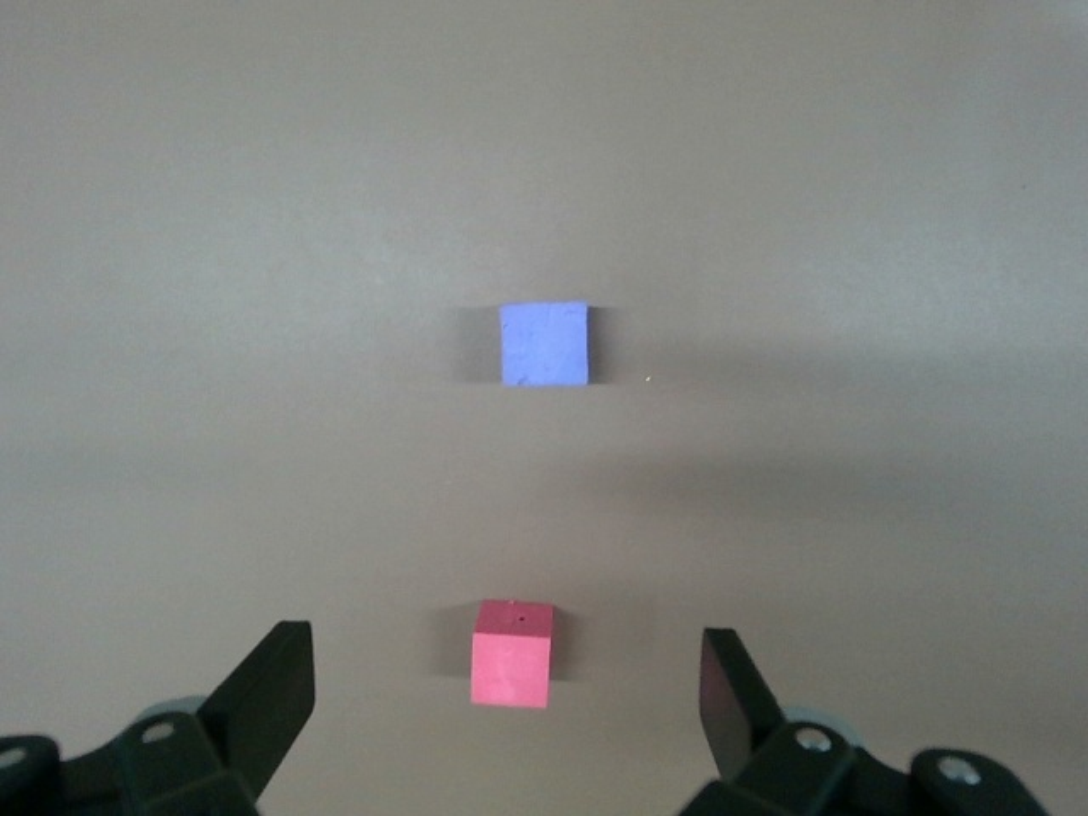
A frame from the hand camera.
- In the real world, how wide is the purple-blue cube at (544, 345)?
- About 6.1 centimeters.
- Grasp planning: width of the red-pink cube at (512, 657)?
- About 6.3 centimeters.
